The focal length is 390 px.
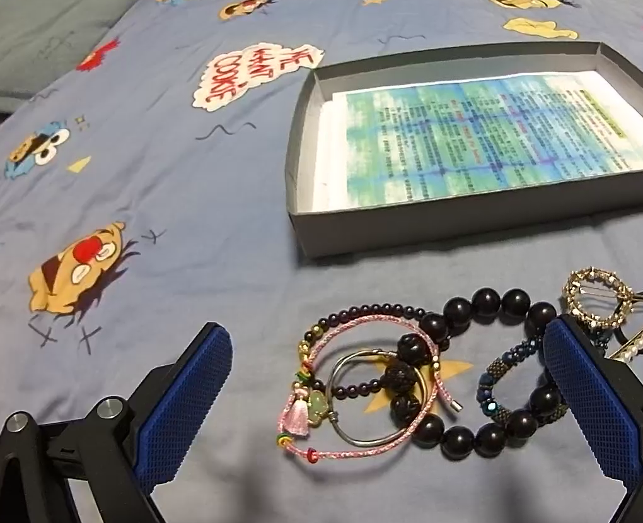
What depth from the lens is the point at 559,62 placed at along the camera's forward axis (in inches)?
11.21

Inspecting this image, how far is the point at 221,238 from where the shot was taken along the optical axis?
255mm

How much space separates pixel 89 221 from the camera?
11.73 inches

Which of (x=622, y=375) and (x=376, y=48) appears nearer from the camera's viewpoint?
(x=622, y=375)

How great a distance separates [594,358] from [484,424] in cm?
9.6

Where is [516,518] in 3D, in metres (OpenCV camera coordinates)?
(0.077, 0.117, 0.127)

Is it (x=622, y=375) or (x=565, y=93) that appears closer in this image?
(x=622, y=375)

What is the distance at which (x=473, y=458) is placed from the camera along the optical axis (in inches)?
5.88

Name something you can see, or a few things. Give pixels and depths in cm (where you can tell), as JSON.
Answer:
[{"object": "gold ring brooch", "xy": [600, 301]}, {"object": "silver bangle", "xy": [370, 443]}, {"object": "pink cord bracelet", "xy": [324, 354]}, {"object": "large black bead bracelet", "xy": [466, 438]}, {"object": "grey shallow box", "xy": [490, 220], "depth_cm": 19.7}, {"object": "grey pillow", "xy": [22, 39]}]

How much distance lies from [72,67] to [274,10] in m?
0.399

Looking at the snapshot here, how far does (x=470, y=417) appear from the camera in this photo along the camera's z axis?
160 mm

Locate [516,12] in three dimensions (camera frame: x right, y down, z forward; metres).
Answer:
(0.262, -0.345, 0.409)

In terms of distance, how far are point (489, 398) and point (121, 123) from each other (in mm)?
440

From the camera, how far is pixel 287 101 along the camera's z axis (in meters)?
0.346

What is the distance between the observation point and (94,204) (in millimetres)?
309

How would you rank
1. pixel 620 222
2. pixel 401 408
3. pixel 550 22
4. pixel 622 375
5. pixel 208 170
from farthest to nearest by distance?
1. pixel 550 22
2. pixel 208 170
3. pixel 620 222
4. pixel 401 408
5. pixel 622 375

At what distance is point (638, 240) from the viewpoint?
17.4 cm

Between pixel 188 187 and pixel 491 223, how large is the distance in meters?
0.227
